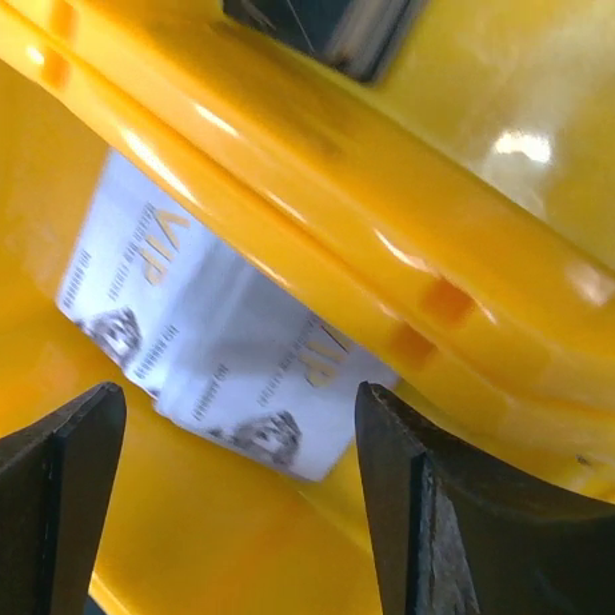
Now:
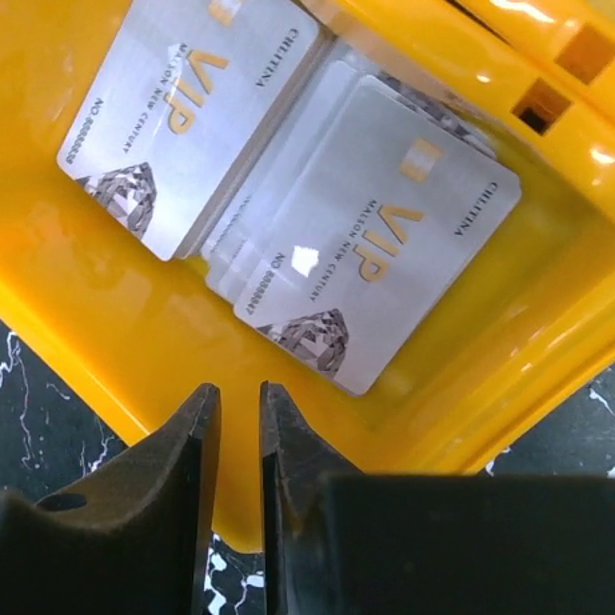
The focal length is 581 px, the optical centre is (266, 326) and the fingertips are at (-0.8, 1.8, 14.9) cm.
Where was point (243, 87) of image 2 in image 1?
[205, 242]
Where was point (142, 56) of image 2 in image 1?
[117, 216]
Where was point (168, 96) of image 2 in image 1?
[142, 251]
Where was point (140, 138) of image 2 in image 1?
[124, 288]
